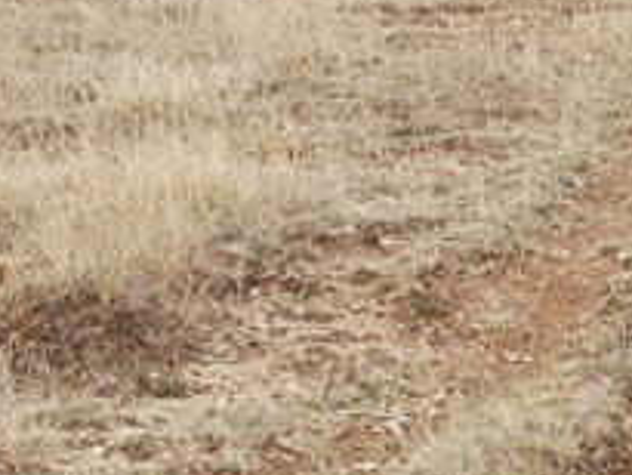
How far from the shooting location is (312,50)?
8333mm

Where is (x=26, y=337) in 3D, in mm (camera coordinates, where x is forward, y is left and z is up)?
(5378, 928, -321)

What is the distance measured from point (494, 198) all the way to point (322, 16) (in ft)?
9.34

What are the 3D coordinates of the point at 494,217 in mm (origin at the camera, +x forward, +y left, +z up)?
(6155, -687, 77)

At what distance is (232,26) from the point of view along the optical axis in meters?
8.66

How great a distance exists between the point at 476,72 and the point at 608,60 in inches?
27.9

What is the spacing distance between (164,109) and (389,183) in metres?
1.36

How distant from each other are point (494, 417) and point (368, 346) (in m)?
0.70

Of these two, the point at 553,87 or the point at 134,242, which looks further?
the point at 553,87

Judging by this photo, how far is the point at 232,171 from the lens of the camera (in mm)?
6446

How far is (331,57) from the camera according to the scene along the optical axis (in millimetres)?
8245

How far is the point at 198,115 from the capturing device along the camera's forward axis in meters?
7.39

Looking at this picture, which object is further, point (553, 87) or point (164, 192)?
point (553, 87)

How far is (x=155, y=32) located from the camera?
8697mm

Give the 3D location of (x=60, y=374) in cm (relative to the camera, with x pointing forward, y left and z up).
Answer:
(517, 79, -42)

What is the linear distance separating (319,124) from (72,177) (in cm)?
128

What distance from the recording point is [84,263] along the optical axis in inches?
223

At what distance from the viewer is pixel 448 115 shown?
7325mm

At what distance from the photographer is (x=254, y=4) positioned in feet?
29.8

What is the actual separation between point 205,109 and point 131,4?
199cm
